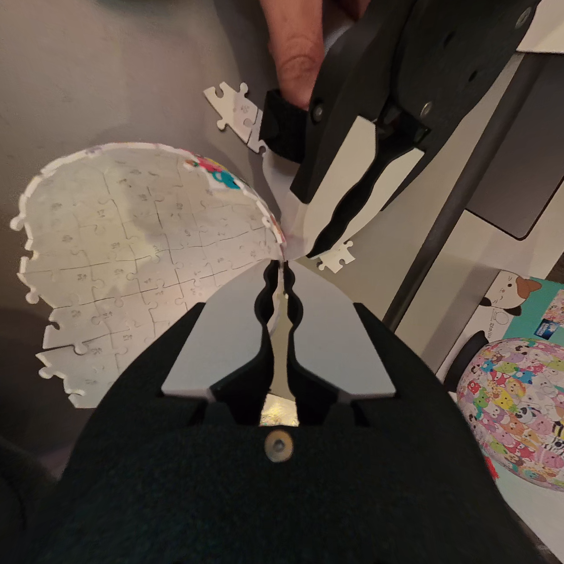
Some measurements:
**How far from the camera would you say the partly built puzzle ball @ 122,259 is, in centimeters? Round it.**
16cm

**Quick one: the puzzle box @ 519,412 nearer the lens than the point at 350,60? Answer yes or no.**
no

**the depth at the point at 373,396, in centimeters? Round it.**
6cm

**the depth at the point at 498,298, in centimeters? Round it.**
26cm

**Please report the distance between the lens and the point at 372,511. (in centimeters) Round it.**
4cm

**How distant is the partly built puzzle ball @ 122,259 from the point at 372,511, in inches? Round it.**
7in

